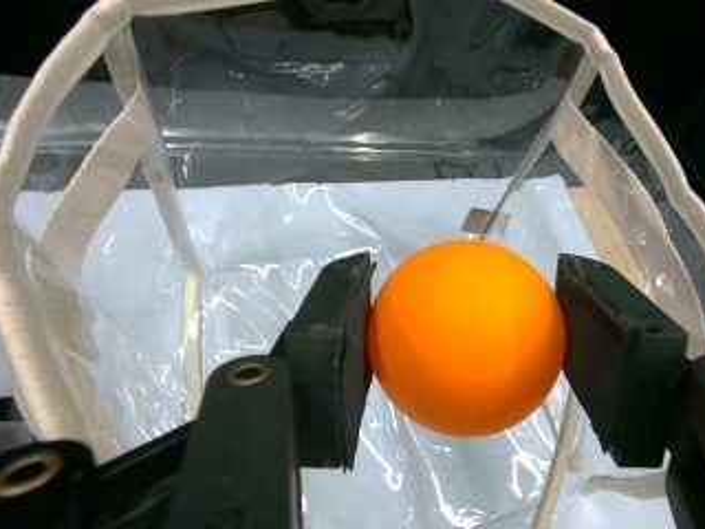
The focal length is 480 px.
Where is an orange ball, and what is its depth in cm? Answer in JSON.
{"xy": [465, 331], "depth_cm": 8.2}
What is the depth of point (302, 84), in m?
0.268
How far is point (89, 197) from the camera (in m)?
0.174
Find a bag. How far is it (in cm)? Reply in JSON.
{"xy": [300, 133], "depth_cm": 30.1}
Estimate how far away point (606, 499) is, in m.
0.325
